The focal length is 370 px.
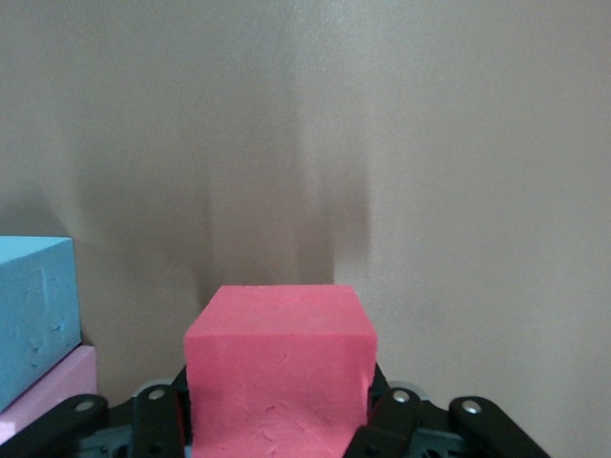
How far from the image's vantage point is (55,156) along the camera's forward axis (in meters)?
0.18

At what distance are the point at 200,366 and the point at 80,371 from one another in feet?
0.40

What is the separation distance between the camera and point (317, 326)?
0.12 m

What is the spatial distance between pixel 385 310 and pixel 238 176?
0.11 m

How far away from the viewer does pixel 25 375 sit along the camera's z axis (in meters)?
0.16

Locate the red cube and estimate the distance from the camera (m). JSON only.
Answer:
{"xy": [279, 358], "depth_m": 0.109}

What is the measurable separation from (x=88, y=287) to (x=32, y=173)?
0.06 metres

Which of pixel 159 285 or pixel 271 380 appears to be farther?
pixel 159 285

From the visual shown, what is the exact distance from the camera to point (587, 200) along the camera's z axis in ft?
0.66

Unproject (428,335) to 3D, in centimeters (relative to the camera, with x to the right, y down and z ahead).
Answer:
(6.9, 5.9, 21.1)

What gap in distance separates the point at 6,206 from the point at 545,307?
297 millimetres

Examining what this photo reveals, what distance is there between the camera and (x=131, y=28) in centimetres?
17.4

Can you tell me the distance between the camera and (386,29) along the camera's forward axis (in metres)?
0.18

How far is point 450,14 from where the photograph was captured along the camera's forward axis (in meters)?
0.18

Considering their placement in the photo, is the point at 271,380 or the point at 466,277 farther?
the point at 466,277

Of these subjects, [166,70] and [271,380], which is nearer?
[271,380]

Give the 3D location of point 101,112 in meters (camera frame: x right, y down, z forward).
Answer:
(-0.102, -0.059, 0.180)

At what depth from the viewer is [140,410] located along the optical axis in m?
0.09
